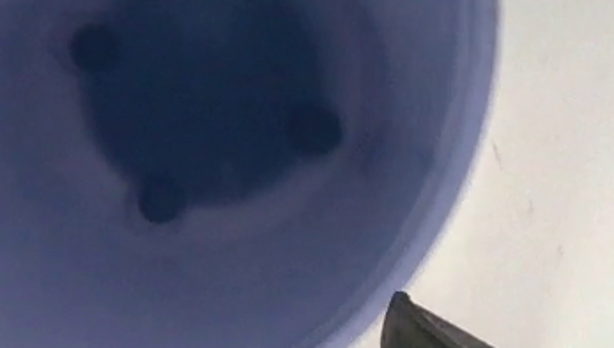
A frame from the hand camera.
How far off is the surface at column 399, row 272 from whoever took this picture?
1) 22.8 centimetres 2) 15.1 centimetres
1
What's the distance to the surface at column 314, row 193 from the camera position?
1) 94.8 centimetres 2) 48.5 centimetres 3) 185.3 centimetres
2
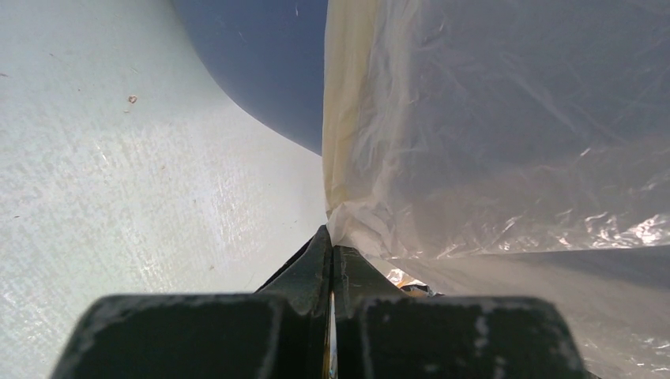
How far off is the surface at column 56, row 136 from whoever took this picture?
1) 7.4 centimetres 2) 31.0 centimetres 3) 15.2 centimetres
3
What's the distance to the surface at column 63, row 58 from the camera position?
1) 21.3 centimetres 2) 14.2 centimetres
2
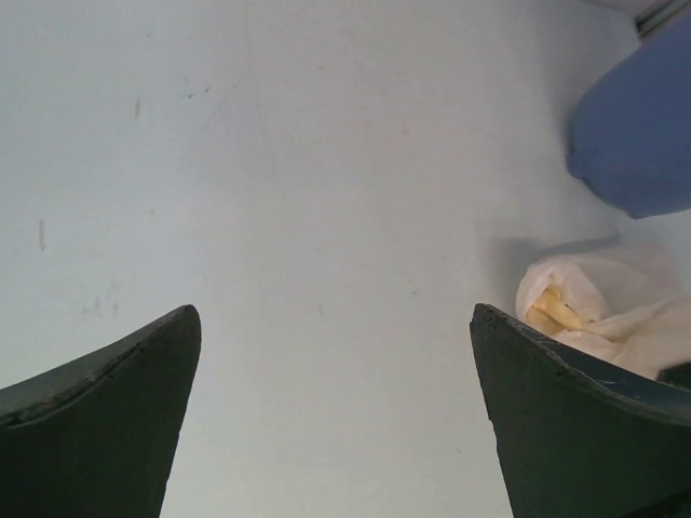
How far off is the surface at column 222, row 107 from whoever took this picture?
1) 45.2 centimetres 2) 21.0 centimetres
1
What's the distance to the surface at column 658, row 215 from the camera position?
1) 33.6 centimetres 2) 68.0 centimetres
2
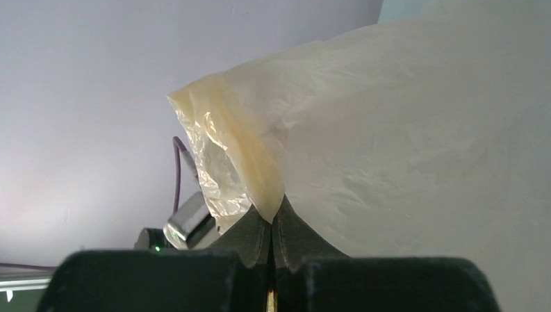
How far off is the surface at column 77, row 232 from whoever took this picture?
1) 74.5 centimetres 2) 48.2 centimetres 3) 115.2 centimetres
1
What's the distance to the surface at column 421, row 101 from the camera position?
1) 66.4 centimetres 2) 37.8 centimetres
2
